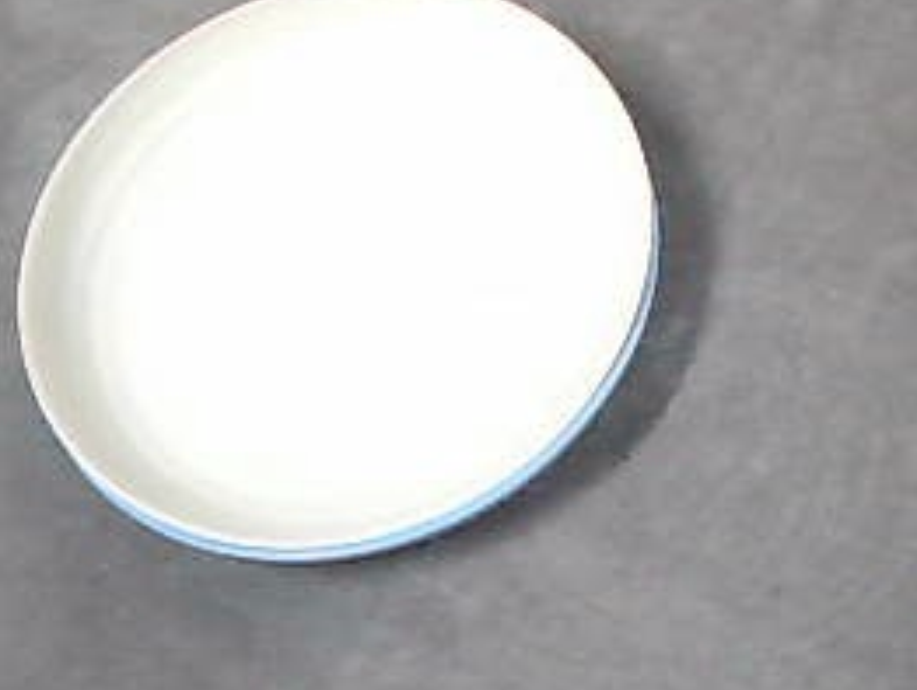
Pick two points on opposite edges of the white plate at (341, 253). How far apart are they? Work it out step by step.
True size: about 19.9 cm
Edge pixels: (45, 415), (631, 122)
Apparent size = sqrt((631 - 45)^2 + (415 - 122)^2) = 655 px
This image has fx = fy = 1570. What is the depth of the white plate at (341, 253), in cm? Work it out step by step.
Depth = focal length * true size / apparent size = 1570 * 19.9 / 655 = 47.7 cm
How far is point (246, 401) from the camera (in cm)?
48.9
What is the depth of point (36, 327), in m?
0.495
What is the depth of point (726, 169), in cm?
50.4
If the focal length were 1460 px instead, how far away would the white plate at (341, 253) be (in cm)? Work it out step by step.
Depth = focal length * true size / apparent size = 1460 * 19.9 / 655 = 44.4 cm
